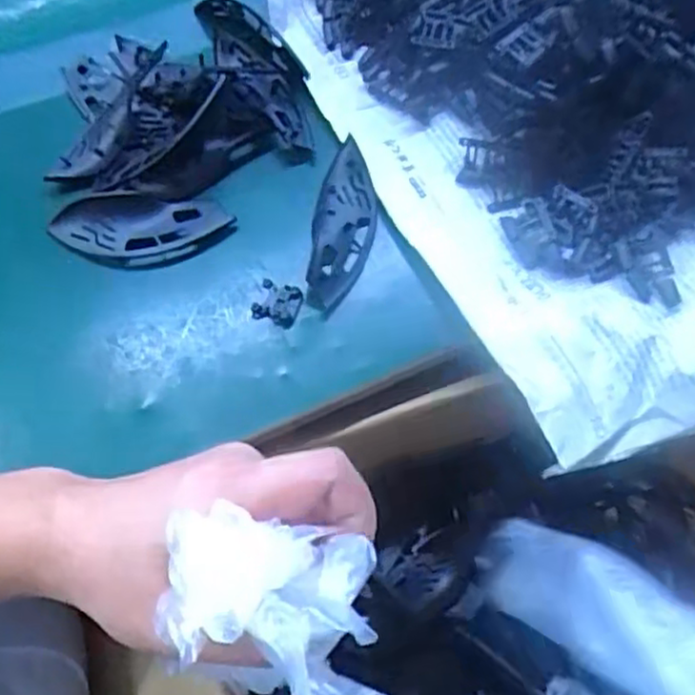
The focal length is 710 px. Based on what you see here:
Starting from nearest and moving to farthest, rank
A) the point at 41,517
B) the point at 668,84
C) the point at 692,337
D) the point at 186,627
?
the point at 186,627 → the point at 41,517 → the point at 692,337 → the point at 668,84

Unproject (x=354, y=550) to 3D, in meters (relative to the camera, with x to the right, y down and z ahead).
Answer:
(0.002, 0.077, 0.271)

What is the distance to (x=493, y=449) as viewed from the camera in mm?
519

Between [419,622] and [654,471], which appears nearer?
[419,622]

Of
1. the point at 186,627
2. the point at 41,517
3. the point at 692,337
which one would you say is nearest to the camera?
the point at 186,627

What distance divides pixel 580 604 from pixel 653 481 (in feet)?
0.785

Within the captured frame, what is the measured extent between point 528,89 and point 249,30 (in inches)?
7.23

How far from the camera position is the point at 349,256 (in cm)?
40.5

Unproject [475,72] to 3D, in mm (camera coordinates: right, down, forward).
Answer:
(79, -170, 437)

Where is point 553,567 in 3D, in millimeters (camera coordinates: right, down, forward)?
(92, 99, 325)

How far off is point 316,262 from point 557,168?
15.5cm

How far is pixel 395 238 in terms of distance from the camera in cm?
41.7

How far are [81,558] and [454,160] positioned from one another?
302 millimetres

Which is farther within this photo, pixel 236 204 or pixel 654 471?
pixel 654 471

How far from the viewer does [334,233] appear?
405 millimetres

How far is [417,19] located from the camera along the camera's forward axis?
1.475 ft

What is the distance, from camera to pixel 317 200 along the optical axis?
16.24 inches

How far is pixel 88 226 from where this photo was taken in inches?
15.46

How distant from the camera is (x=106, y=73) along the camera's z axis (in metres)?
0.449

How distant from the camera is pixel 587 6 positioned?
431 millimetres

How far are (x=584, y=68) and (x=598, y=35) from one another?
0.020 meters
